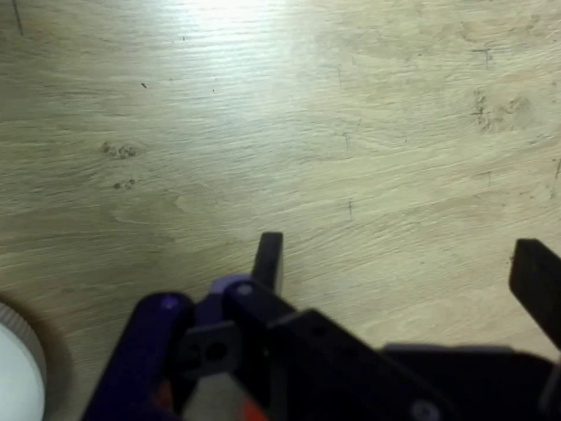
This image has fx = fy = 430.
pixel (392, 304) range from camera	43.8 centimeters
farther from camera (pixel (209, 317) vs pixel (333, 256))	pixel (333, 256)
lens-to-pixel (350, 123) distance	38.9 centimeters
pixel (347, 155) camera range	39.5 centimeters
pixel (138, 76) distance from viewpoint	34.4 centimeters
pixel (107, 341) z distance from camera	38.0 centimeters
